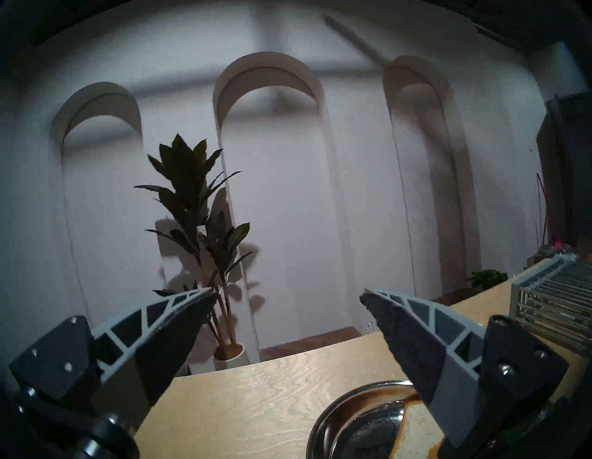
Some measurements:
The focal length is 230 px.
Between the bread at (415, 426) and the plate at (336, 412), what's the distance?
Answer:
My estimate is 0.3ft.
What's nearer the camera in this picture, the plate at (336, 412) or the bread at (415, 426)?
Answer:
The bread is closer.
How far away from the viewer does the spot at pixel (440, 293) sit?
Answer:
Maybe 6.6ft.
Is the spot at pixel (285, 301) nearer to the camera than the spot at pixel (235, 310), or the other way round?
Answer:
The spot at pixel (235, 310) is closer to the camera.
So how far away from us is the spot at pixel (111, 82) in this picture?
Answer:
Estimated at 4.2ft.
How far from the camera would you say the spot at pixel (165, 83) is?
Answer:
I'd estimate 4.5ft.
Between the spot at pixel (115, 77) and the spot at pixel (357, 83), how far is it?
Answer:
They're about 5.8ft apart.
